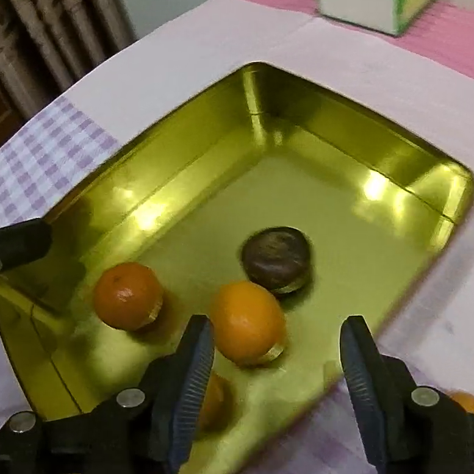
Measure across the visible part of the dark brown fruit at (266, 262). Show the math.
True size ~ 3.6 cm
Endpoints: (240, 264), (311, 261)
Size in the image = sqrt((311 - 240)**2 + (264 - 261)**2) = 71 px
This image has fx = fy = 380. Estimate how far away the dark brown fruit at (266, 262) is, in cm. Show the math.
Depth = focal length * true size / size in the image = 380 * 3.6 / 71 = 19.3 cm
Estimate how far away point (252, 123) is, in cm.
27.5
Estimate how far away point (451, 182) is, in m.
0.19
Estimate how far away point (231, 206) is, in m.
0.24
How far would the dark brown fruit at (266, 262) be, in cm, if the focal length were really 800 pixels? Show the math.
Depth = focal length * true size / size in the image = 800 * 3.6 / 71 = 40.6 cm
